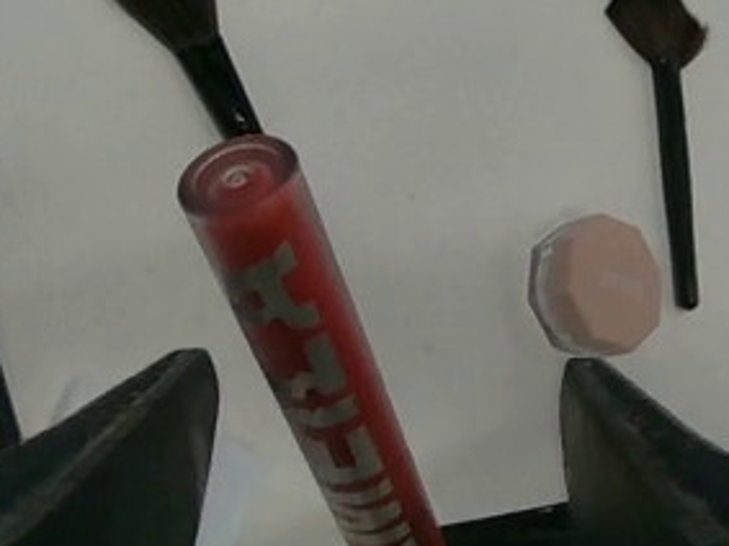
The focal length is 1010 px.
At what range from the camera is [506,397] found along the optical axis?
0.455 meters

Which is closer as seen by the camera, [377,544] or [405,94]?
[377,544]

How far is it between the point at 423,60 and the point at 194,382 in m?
0.347

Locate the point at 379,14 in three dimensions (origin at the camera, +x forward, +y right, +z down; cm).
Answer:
(45.4, 0.7, -11.7)

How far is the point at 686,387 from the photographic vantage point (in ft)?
1.732

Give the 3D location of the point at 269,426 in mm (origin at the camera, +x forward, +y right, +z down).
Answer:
(387, -36, 58)

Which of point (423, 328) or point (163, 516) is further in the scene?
point (423, 328)

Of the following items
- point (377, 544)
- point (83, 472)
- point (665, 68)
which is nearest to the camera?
point (83, 472)

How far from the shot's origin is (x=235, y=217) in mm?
120

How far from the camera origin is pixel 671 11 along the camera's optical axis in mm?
566

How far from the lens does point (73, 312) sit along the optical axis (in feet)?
1.154

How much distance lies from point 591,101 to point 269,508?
0.913ft

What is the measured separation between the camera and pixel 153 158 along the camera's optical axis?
1.241ft

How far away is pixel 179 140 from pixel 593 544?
11.59 inches

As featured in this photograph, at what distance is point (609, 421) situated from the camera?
113mm

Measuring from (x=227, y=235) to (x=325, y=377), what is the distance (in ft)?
0.081

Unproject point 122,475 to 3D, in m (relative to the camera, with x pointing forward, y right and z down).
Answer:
(0.108, -0.025, 0.021)

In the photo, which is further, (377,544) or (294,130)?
(294,130)

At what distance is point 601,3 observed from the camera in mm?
545

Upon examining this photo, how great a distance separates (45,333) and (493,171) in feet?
0.735

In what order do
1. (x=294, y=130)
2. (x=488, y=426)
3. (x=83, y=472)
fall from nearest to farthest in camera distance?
(x=83, y=472) → (x=294, y=130) → (x=488, y=426)

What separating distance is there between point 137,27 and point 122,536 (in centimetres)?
30.8

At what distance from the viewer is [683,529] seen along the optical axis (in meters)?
0.082
